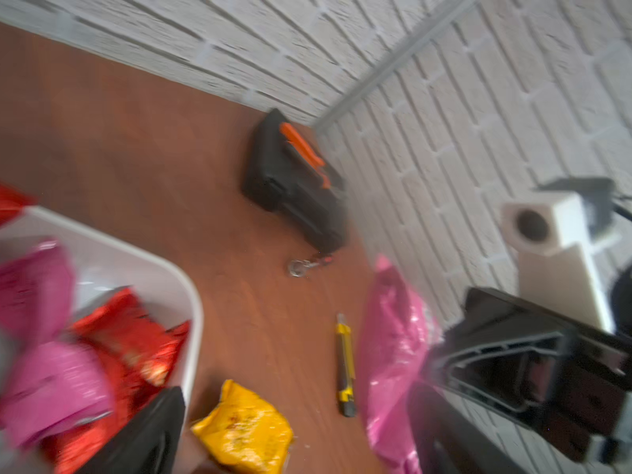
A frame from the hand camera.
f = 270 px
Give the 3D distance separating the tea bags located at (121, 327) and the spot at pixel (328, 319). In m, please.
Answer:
Around 0.326 metres.
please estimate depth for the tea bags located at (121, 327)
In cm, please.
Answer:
Around 21.0 centimetres.
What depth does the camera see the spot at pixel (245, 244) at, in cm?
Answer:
Around 39.1 centimetres.
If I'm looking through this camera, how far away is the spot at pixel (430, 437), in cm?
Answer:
Around 8.2 centimetres.
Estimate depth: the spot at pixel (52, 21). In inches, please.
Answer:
Around 11.4 inches.
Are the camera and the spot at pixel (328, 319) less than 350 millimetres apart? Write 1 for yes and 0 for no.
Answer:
0
